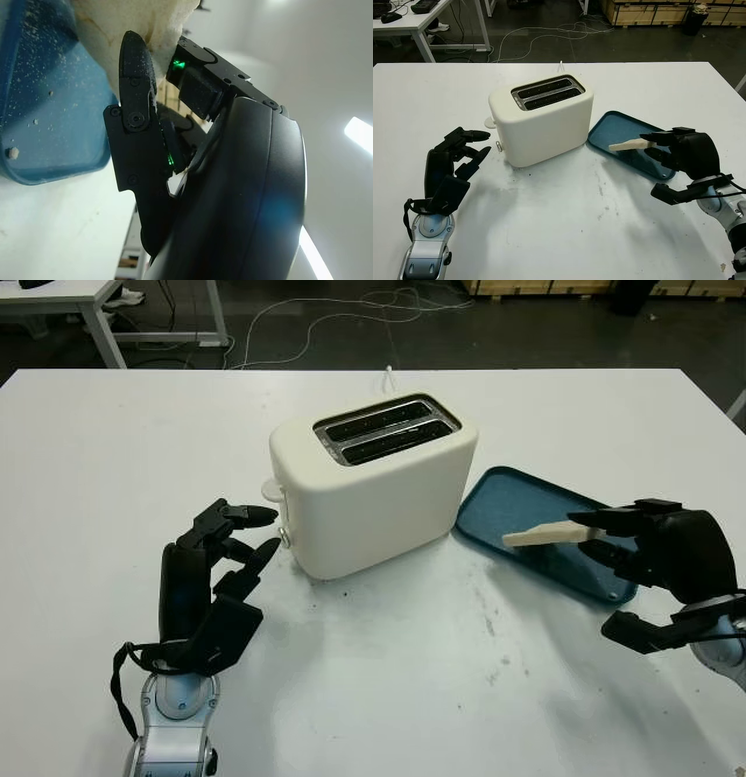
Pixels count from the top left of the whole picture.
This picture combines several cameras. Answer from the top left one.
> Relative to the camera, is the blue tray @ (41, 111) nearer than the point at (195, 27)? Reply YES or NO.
YES
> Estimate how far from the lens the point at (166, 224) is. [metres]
0.069 m
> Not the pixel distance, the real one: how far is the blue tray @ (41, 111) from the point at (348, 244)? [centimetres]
294.2 cm
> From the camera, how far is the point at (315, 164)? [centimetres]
225.7 cm
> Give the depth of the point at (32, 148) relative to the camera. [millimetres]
126 mm
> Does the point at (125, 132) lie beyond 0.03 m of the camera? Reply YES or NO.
YES
